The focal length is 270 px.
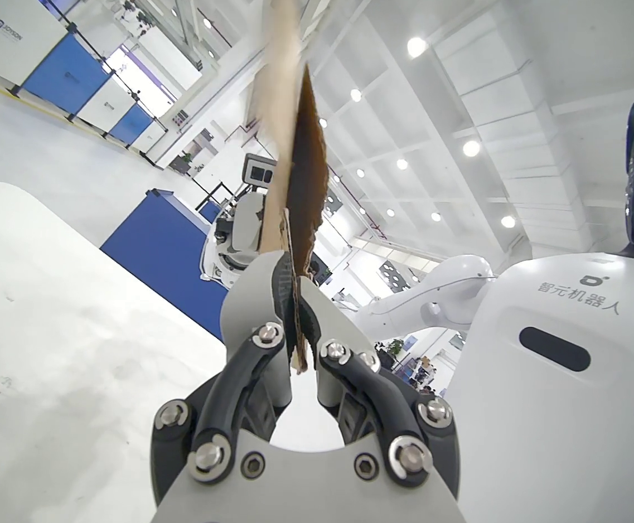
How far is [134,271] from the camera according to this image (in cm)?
97.1

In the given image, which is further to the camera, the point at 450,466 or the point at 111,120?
the point at 111,120

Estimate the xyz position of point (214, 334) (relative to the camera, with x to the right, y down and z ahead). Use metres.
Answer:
(-0.440, 0.311, 1.108)

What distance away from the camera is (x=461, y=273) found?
0.473m

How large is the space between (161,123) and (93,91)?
2019 mm

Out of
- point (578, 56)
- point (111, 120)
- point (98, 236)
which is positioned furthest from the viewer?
point (111, 120)

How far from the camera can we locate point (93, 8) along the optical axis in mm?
4606

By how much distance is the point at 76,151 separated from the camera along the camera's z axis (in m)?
3.204

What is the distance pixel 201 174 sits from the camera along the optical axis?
23.657 feet

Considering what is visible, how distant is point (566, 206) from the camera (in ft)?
13.031

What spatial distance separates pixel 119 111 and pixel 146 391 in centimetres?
663.0

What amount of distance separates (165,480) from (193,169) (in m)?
8.240

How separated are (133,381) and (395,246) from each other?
309.07 inches

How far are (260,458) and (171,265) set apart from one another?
3.601 ft

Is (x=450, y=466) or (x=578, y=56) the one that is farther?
(x=578, y=56)

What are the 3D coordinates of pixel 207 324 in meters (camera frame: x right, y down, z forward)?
(-0.462, 0.267, 1.094)

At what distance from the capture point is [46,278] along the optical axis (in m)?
0.383

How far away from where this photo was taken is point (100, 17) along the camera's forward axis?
4740mm

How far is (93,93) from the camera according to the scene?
4154mm

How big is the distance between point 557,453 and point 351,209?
26.096ft

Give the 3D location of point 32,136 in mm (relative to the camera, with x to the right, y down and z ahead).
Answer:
(-2864, -1272, 2460)

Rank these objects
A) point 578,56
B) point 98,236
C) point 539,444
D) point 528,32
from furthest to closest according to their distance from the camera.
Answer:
1. point 528,32
2. point 578,56
3. point 98,236
4. point 539,444
